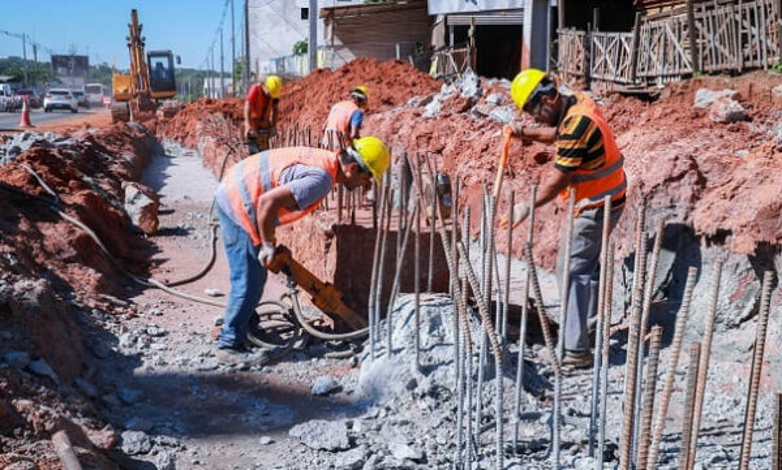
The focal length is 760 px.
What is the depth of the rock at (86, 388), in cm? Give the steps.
Edges: (76, 378), (97, 396)
Actual size ≈ 14.5 cm
Size in the image = √((97 - 76)² + (396 - 378)²) = 28 px
Distance from the camera = focal length · actual size / size in the image = 760 · 14.5 / 28 = 393.6 cm
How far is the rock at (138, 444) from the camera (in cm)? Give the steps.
Edges: (120, 445), (152, 445)
Actual size ≈ 14.8 cm
Size in the image = 152 - 120 = 32 px
Distance from the camera = focal length · actual size / size in the image = 760 · 14.8 / 32 = 351.5 cm
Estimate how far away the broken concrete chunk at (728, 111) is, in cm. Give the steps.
Edges: (708, 114), (746, 110)
Actual size ≈ 39.9 cm
Size in the image = √((746 - 708)² + (114 - 110)²) = 38 px
Distance from the camera = focal length · actual size / size in the image = 760 · 39.9 / 38 = 798.0 cm
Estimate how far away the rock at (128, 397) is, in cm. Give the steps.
Edges: (118, 395), (141, 395)
Actual size ≈ 12.2 cm
Size in the image = 141 - 118 = 23 px
Distance from the camera = focal length · actual size / size in the image = 760 · 12.2 / 23 = 403.1 cm
